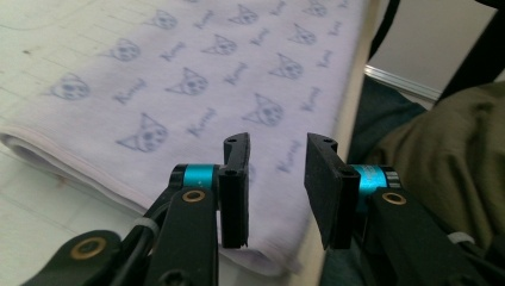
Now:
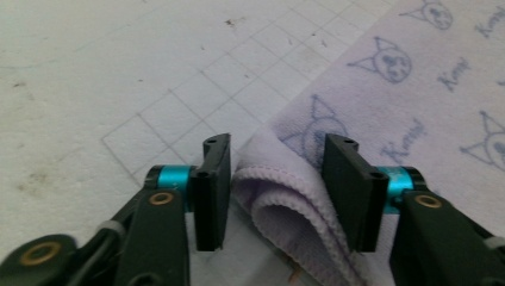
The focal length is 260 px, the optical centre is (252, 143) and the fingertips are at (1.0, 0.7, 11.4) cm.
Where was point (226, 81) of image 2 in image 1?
[21, 89]
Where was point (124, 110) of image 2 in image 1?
out of view
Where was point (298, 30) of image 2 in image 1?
[83, 47]
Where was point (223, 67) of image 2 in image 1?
[19, 81]
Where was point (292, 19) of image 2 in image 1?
[79, 41]
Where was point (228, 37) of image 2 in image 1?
[25, 61]
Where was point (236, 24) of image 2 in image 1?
[32, 52]
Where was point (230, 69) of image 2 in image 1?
[25, 81]
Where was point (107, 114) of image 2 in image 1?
out of view
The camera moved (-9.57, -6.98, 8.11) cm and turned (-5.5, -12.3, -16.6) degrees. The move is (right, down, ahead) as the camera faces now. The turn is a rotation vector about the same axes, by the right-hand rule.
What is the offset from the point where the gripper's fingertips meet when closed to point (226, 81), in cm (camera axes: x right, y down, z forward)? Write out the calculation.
In image 1: (21, 89)
Lens distortion: small
Corrected for the turn = (21, 89) rotated by (5.5, 12.3, 16.6) degrees = (124, 22)
Shift in x = 124 − 226 = -102 px
Pixels from centre = 124 − 252 = -128 px
Depth = (focal length × move right − pixels from centre × move ahead) ÷ shift = (260 × (-9.57) − (-128) × 8.11) ÷ (-102) = (-2488.2 − (-1038.08)) ÷ (-102) = -1450.12 ÷ (-102) = 14.2 cm
Right of the camera = (x − centre x) × depth ÷ focal length = (226 − 252) × 14.2 ÷ 260 = -1.4 cm
Down from the camera = (y − centre y) × depth ÷ focal length = (81 − 143) × 14.2 ÷ 260 = -3.4 cm
Offset = (right, down, depth) − fingertips = (-1.4, -3.4, 14.2) − (1.0, 0.7, 11.4) = (-2.4, -4.1, 2.8) cm
Between the fingers? no
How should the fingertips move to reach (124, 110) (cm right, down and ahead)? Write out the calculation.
In image 1: out of view, so can't triangulate
Depth ≈ 12.4 cm
Right of the camera = (x − centre x) × depth ÷ focal length = (124 − 252) × 12.4 ÷ 260 = -6.1 cm
Down from the camera = (y − centre y) × depth ÷ focal length = (110 − 143) × 12.4 ÷ 260 = -1.6 cm
Offset = (right, down, depth) − fingertips = (-6.1, -1.6, 12.4) − (1.0, 0.7, 11.4) = (-7.1, -2.3, 1.0) cm
Between the fingers? no
